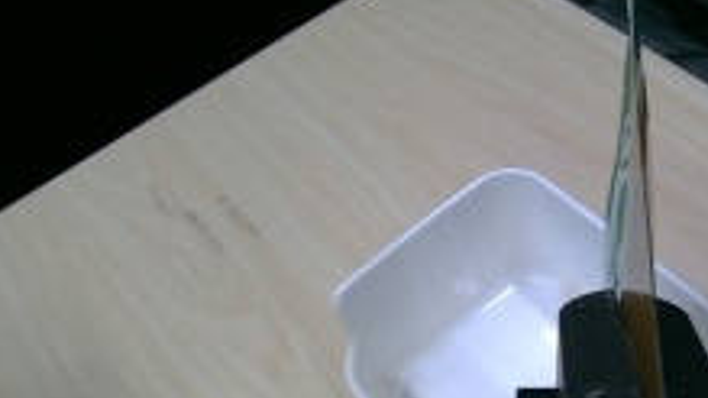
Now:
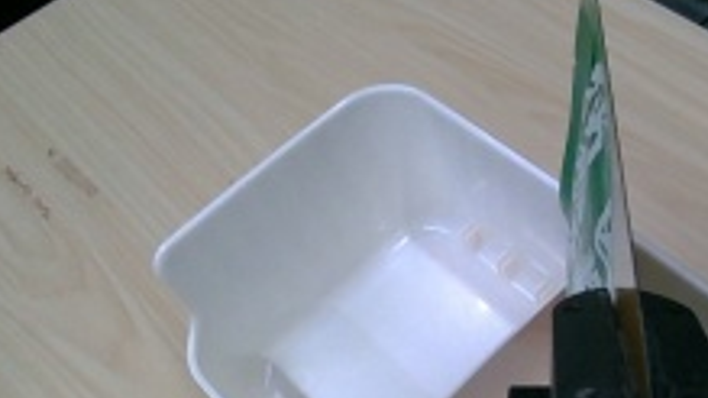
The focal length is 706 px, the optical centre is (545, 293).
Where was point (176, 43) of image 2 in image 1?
[322, 112]
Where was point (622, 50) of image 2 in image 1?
[692, 135]
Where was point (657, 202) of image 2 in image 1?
out of view
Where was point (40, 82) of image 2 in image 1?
[214, 140]
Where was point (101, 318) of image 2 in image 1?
[263, 336]
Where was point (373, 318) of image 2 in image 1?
[481, 350]
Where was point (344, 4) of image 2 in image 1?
[461, 86]
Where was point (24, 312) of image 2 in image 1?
[202, 327]
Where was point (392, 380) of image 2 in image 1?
out of view
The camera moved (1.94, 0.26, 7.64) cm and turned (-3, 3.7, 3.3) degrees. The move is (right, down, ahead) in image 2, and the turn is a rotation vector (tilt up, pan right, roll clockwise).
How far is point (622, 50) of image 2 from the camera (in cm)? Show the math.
Same point in image 1: (692, 135)
Lens distortion: small
Without the rotation = (692, 135) rotated by (3, -3.7, -3.3) degrees = (636, 91)
Shift in y = 91 - 50 = 41 px
Pixels from centre = 91 - 293 = -202 px
Depth = (focal length * move down - pixels from centre * move ahead) / shift = (706 * 0.26 - (-202) * 7.64) / 41 = (183.56 - (-1543.28)) / 41 = 1726.84 / 41 = 42.1 cm
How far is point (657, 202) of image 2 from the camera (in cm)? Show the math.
Same point in image 1: out of view, so can't triangulate
Depth ~ 36.6 cm
